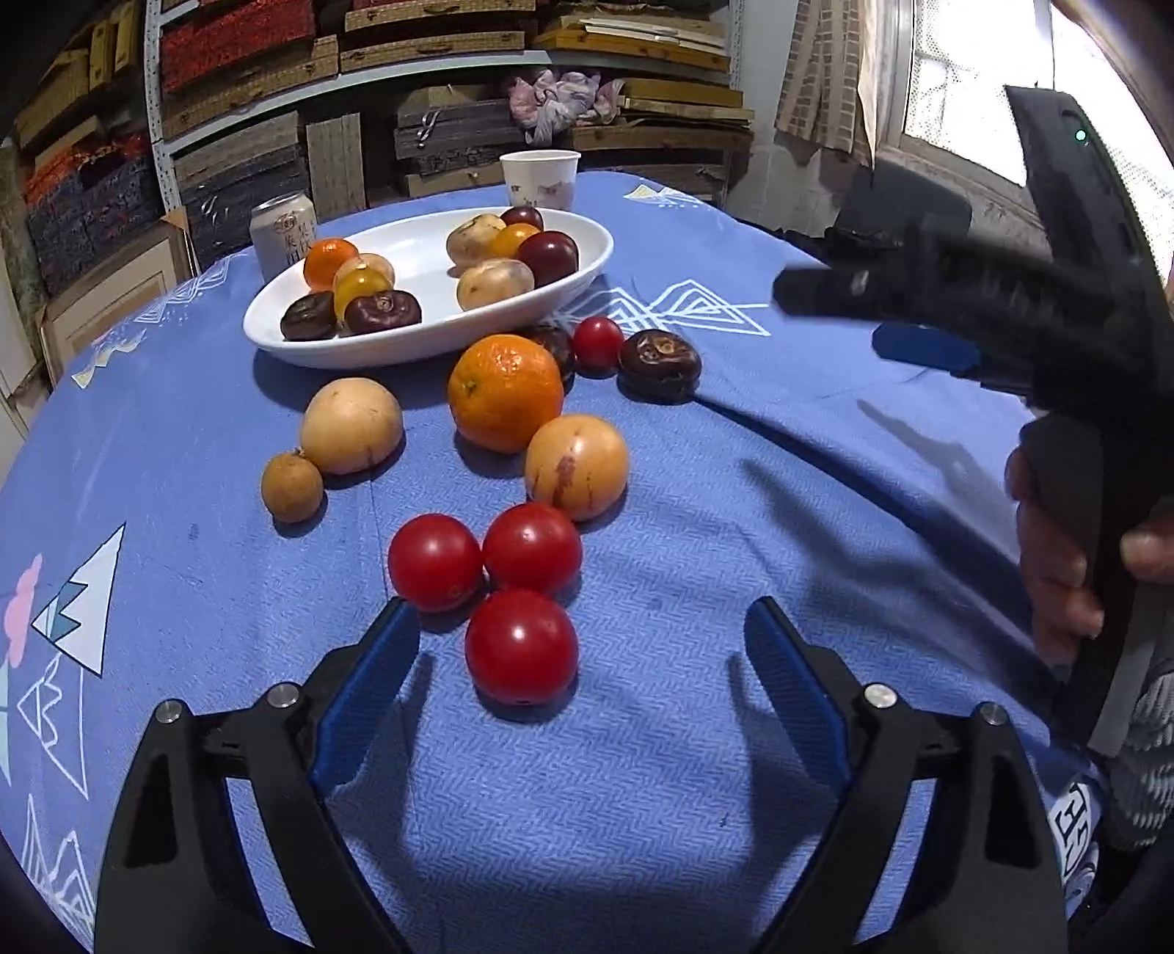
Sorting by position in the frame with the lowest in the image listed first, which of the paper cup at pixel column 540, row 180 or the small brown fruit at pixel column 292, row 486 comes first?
The small brown fruit.
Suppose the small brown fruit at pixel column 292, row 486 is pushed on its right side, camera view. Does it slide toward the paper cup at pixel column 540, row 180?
No.
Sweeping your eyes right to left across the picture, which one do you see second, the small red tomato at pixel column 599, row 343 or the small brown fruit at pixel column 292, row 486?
The small brown fruit.
